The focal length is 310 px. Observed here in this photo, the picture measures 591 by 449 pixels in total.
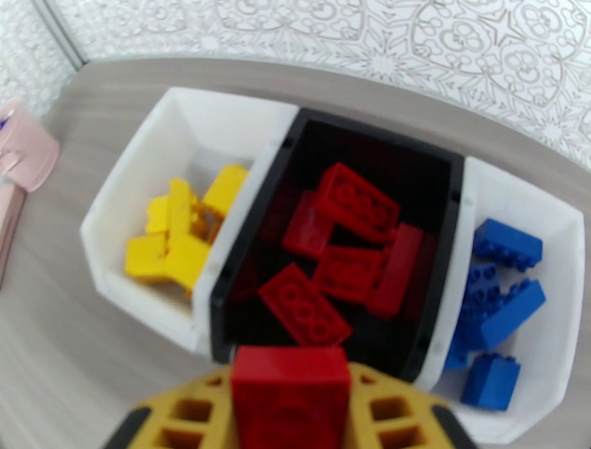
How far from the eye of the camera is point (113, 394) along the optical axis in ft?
0.700

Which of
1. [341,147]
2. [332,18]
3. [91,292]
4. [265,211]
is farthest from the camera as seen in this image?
[332,18]

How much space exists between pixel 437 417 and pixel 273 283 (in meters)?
0.167

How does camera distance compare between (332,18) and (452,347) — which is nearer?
(452,347)

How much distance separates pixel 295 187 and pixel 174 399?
0.565 feet

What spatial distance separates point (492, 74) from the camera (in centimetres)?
25.6

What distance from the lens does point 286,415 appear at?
0.068 meters

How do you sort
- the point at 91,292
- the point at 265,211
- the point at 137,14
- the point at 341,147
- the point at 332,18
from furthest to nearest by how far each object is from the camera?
the point at 137,14 → the point at 332,18 → the point at 91,292 → the point at 341,147 → the point at 265,211

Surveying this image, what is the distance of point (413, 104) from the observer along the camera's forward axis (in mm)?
298

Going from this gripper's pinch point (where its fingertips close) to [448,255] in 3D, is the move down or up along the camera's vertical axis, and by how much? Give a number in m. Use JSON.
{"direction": "up", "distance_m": 0.033}

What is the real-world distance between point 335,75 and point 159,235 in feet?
0.843

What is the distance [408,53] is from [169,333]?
1.190 ft

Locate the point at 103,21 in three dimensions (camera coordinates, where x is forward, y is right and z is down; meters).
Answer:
(0.355, -0.329, -0.359)

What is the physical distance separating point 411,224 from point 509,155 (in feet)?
0.550

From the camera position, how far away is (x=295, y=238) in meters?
0.226

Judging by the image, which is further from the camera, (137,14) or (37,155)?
(137,14)

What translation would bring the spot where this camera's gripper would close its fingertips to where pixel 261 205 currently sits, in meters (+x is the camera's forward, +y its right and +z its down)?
(0.089, -0.020, -0.061)

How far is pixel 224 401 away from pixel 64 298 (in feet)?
0.973

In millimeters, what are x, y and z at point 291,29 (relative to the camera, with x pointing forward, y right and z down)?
(316, -1, -240)

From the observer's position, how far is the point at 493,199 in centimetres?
18.7

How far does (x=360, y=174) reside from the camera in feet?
0.744

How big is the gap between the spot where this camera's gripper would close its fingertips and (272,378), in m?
0.025

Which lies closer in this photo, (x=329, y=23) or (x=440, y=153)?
(x=440, y=153)

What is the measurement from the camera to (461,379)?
0.191m

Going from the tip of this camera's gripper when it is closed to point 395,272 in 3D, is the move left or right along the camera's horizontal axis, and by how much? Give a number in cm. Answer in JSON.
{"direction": "right", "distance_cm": 6.7}

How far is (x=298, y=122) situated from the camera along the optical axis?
198 mm

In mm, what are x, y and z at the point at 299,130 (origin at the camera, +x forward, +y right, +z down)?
(196, 5, -63)
